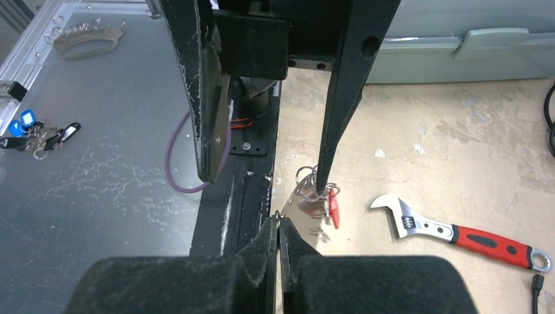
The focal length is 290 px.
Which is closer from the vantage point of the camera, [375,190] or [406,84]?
[375,190]

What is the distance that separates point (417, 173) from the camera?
47.1 cm

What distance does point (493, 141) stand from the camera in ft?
1.614

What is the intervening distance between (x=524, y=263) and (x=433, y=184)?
0.155 meters

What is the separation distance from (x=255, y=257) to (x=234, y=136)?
0.432 m

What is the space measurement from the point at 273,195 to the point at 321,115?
0.178 m

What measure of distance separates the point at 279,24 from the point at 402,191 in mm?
386

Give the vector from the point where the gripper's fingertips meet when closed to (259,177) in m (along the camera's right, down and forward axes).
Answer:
(-0.037, 0.002, 0.326)

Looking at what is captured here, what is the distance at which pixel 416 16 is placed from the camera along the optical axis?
42.1cm

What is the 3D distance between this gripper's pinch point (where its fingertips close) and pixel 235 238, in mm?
304

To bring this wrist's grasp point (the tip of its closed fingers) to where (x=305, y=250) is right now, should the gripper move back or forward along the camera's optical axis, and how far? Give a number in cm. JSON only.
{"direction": "back", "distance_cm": 5.8}

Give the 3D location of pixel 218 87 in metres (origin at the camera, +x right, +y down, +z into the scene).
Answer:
(-0.035, -0.040, 0.156)

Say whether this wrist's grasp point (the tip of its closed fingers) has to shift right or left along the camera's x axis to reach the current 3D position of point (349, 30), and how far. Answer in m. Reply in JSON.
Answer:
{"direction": "right", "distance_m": 0.031}

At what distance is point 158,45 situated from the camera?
612mm

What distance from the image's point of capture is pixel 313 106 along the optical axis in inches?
21.13

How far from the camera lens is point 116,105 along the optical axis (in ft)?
1.786

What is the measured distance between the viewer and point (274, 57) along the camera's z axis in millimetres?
166

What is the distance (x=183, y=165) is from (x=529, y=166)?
1.913 feet

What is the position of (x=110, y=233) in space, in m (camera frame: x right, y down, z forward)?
(-0.266, 0.113, 0.436)

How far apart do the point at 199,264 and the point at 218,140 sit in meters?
0.133

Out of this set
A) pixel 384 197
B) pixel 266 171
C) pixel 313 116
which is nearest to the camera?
pixel 384 197

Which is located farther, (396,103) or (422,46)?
(396,103)

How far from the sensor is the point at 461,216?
1.432 feet

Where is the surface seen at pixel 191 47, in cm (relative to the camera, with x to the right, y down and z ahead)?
(-4.3, -5.4, 13.4)

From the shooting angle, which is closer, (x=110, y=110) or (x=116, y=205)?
(x=116, y=205)

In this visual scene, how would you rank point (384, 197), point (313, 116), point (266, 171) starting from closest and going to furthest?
point (384, 197) → point (266, 171) → point (313, 116)

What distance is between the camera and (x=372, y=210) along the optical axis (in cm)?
44.6
